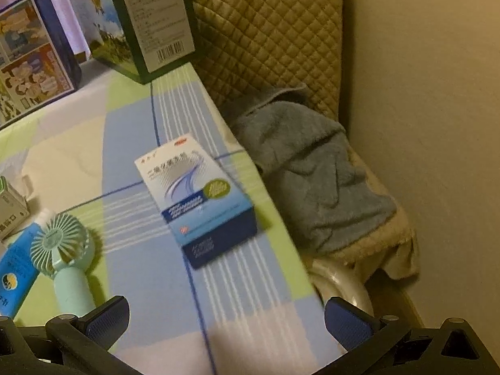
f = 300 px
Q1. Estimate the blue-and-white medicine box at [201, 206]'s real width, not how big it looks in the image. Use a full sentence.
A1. The breadth of the blue-and-white medicine box at [201, 206] is about 6.4cm.

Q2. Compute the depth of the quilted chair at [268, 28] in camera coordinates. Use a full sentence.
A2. The z-distance from the camera to the quilted chair at [268, 28] is 57.7cm.

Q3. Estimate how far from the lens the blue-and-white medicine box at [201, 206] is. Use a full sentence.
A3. From the viewpoint of this photo, the blue-and-white medicine box at [201, 206] is 23.7cm away.

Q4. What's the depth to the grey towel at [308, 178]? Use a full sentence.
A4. Relative to the camera, the grey towel at [308, 178] sits at a depth of 63.8cm.

